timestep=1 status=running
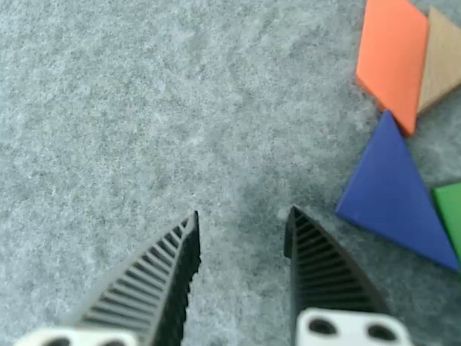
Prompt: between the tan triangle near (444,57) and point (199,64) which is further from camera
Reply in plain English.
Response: Point (199,64) lies farther out.

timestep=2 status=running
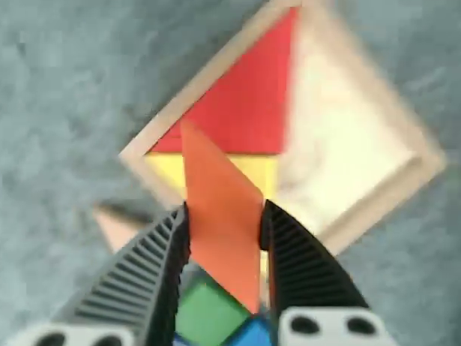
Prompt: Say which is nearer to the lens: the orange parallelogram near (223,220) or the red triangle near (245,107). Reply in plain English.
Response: The orange parallelogram is in front.

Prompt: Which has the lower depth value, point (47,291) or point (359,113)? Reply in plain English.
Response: The closer one is point (359,113).

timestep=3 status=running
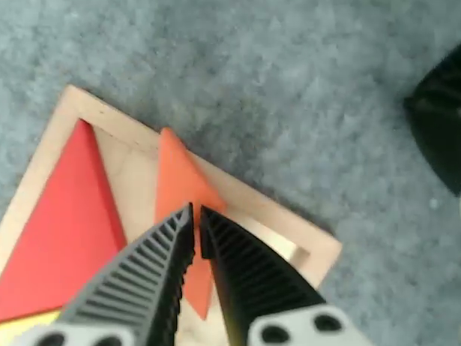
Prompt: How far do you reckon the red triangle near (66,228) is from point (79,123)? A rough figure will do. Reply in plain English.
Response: Around 4 cm, point to point.

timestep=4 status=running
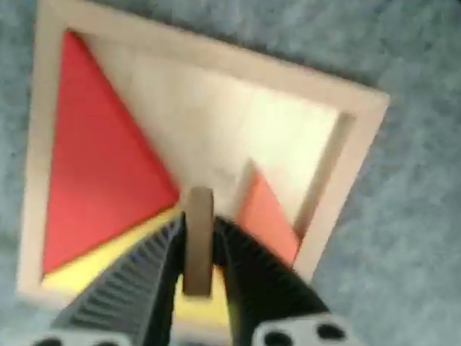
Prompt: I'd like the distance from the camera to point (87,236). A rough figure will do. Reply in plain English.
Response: Depth: 14 cm.

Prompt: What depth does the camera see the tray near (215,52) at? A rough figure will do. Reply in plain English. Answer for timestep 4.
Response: It's roughly 11 cm from the lens.

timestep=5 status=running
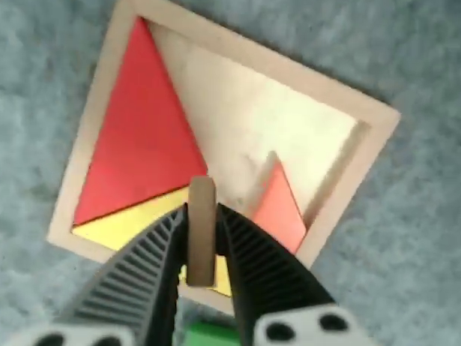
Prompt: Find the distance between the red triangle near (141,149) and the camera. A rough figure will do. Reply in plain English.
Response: Close to 14 cm.

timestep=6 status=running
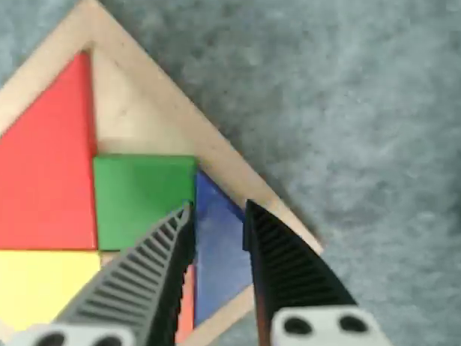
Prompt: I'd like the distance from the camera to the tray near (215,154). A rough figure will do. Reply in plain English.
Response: Somewhere near 12 cm.

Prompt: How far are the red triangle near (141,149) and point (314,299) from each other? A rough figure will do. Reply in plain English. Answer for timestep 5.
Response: Around 9 cm.

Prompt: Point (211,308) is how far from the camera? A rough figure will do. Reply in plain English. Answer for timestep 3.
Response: The depth is 14 cm.

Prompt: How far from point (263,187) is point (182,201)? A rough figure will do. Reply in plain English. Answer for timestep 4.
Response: Roughly 3 cm.

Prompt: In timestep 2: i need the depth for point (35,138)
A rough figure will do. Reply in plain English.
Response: 18 cm.

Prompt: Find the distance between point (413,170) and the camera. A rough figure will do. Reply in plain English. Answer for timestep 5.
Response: Approximately 15 cm.

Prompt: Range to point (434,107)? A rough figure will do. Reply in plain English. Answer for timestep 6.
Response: It's roughly 12 cm from the lens.

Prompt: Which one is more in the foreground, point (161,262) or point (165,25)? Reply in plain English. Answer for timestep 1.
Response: point (161,262)

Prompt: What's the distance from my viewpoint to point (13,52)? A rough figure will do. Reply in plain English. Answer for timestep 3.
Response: Looks like 13 cm.

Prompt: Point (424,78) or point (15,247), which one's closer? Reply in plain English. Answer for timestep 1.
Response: I'd say point (424,78).

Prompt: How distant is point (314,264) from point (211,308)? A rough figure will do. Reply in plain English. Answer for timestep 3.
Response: Straight line: 5 cm.

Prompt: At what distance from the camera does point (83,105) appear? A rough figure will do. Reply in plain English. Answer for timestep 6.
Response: Roughly 11 cm from the viewpoint.

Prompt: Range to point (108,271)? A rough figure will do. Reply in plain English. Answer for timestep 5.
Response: 9 cm from the camera.

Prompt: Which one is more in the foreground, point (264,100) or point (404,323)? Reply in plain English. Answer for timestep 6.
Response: Pretty sure it's point (264,100).

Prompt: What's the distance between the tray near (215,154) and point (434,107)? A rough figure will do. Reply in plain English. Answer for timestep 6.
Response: Looks like 8 cm.

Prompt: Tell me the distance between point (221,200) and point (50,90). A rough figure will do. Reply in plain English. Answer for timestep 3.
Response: Roughly 8 cm.

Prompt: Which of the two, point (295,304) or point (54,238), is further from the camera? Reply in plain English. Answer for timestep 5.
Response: That would be point (54,238).

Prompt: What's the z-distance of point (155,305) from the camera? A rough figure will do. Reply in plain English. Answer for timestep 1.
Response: 8 cm.

